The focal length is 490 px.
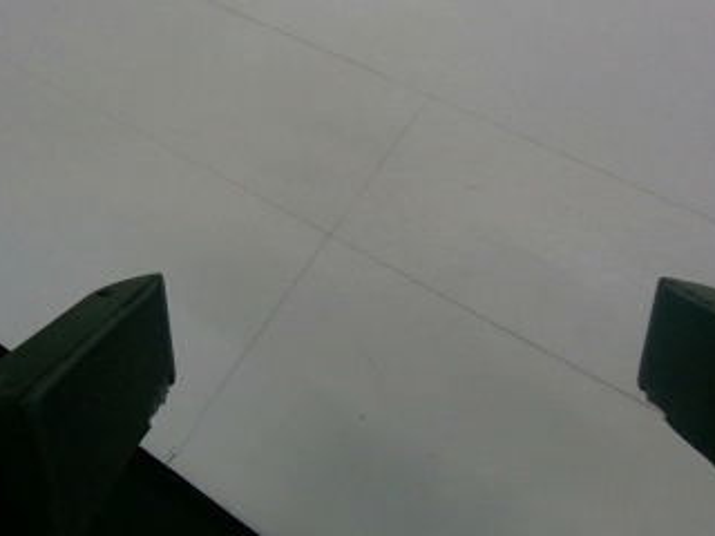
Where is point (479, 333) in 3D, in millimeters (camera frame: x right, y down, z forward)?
(48, 26, 193)

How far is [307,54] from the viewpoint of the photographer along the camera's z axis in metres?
0.257

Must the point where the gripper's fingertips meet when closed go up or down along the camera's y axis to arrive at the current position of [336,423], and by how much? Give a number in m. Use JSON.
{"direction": "down", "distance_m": 0.051}

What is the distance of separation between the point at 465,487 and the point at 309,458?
0.185 feet

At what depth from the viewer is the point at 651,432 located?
0.178 metres

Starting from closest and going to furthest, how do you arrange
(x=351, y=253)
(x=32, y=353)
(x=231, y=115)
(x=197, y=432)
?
(x=32, y=353), (x=197, y=432), (x=351, y=253), (x=231, y=115)

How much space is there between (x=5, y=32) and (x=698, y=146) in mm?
366

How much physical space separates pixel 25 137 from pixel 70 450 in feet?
0.765

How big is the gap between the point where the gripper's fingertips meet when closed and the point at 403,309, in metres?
0.087

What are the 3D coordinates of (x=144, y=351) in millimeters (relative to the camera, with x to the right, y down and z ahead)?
(-36, 14, 81)

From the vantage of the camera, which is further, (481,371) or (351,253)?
(351,253)

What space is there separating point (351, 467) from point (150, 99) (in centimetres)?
20.1

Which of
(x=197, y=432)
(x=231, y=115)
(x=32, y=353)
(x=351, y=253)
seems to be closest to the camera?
(x=32, y=353)

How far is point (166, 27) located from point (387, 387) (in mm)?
228

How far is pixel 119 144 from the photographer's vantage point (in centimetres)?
23.4

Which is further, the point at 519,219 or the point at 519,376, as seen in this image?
the point at 519,219

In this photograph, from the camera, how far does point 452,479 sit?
0.565ft

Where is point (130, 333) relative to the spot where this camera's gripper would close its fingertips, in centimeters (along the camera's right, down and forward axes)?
(-4.5, 0.4, -3.6)

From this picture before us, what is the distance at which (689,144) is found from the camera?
230mm

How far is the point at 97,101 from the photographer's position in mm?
246

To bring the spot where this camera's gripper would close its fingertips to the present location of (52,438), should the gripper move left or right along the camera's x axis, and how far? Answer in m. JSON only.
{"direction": "left", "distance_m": 0.046}

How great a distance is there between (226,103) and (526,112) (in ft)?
0.489

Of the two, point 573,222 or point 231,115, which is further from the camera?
point 231,115

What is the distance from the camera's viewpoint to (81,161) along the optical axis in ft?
0.755

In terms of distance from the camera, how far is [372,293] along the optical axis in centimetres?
20.1

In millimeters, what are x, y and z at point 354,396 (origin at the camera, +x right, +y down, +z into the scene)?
(-1, 49, 184)

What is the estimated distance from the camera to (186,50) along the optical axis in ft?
0.852
